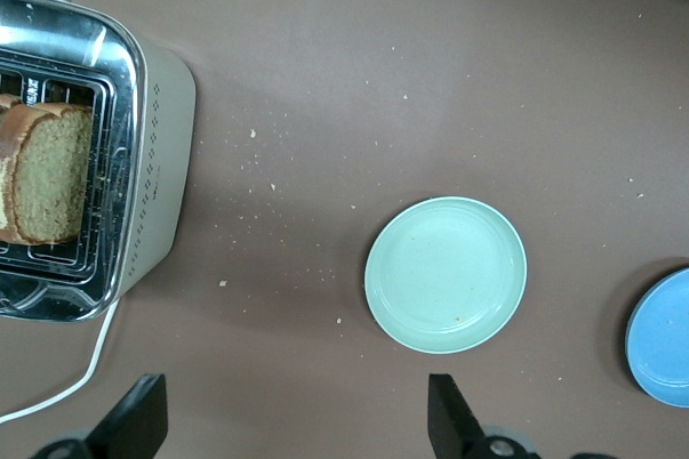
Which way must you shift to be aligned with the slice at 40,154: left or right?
left
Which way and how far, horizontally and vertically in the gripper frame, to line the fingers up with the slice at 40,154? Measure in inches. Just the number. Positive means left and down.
(7.5, -3.6)
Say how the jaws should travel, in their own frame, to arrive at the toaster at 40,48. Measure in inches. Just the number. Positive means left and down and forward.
(7.7, -6.6, 6.6)
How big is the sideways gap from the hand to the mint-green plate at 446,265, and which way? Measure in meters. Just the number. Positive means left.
-0.158
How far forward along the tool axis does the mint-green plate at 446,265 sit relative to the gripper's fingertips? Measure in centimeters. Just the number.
38.4
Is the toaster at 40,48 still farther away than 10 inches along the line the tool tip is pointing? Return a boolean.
false
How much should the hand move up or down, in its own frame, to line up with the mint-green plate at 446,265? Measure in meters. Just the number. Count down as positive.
0.036
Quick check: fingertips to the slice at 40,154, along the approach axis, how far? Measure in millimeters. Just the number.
152
